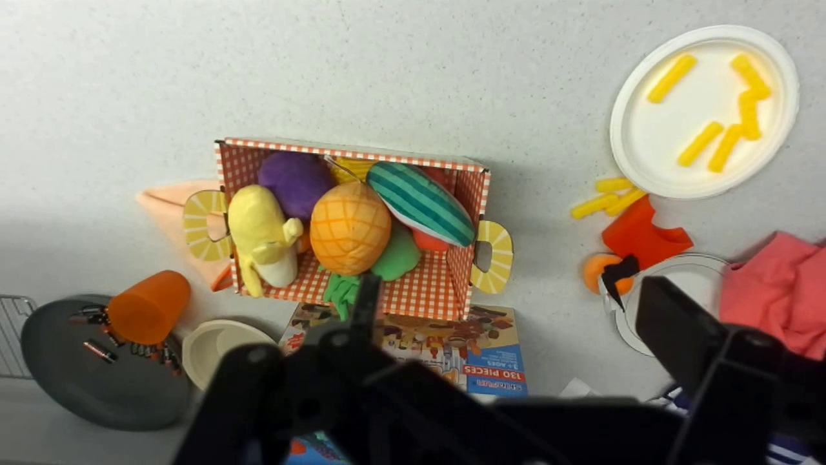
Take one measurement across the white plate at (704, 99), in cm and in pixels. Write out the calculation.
True size ≈ 17.3 cm
Edges: (660, 45), (748, 178)
Size in pixels = √((748 - 660)² + (178 - 45)²) = 159 px
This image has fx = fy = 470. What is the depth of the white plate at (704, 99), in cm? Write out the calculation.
Depth = focal length · true size / size in pixels = 470 · 17.3 / 159 = 51.1 cm
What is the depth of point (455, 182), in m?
0.542
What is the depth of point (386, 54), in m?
0.503
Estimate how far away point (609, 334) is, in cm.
63.4
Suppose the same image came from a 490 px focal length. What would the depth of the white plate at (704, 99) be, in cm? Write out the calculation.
Depth = focal length · true size / size in pixels = 490 · 17.3 / 159 = 53.3 cm
